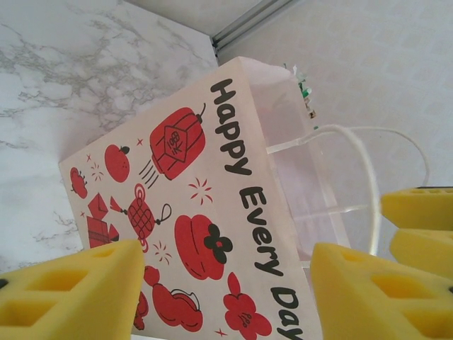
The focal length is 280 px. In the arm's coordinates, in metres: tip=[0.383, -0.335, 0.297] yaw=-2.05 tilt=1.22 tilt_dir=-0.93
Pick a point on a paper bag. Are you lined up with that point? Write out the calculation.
Paper bag: at (181, 180)
Spot straight below the gripper: left of the picture
Offset right in the picture ≈ 0.054 m
Offset up in the picture ≈ 0.076 m
Picture right, in the arm's axes = (cos(yaw), sin(yaw)) = (cos(-2.05), sin(-2.05)) = (-0.461, -0.887)
Picture up, in the arm's axes = (-sin(yaw), cos(yaw)) = (0.887, -0.461)
Move = offset right × picture right + offset up × picture up = 0.054 × (-0.461, -0.887) + 0.076 × (0.887, -0.461) = (0.043, -0.083) m
Target = tip + move = (0.383, -0.335) + (0.043, -0.083) = (0.426, -0.418) m
Length of the move = √(0.043² + (-0.083)²) = 0.093 m
Lined up (within 0.02 m)? 0.093 ≥ 0.02, so no
